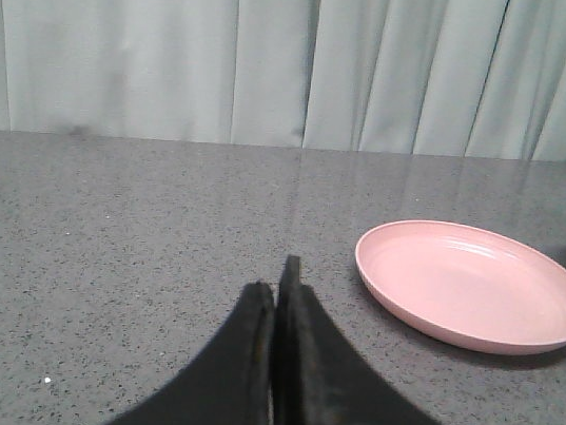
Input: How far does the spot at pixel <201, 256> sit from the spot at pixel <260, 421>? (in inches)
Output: 16.5 in
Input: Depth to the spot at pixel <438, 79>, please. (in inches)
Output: 32.0 in
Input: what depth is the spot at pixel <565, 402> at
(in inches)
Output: 14.1 in
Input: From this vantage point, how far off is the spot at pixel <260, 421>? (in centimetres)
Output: 7.3 cm
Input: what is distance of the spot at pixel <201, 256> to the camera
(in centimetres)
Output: 48.6 cm
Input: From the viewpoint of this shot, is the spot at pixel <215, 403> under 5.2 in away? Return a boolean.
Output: true
